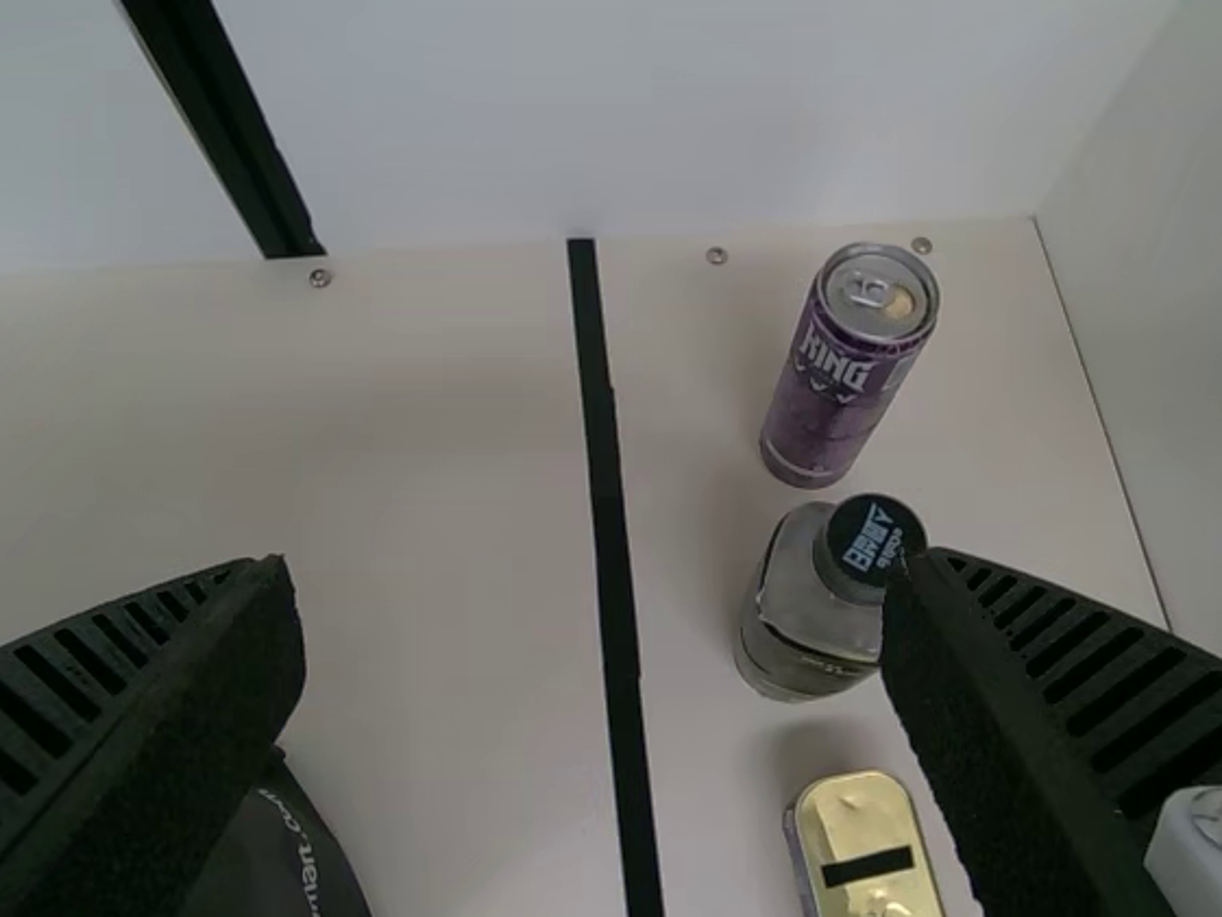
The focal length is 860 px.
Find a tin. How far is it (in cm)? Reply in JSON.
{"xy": [870, 889], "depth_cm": 38.1}
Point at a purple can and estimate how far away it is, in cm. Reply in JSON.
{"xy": [844, 371], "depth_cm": 38.7}
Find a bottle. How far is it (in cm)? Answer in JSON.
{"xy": [813, 613], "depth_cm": 34.0}
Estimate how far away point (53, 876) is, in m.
0.06
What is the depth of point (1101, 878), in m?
0.06
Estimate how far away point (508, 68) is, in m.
0.44
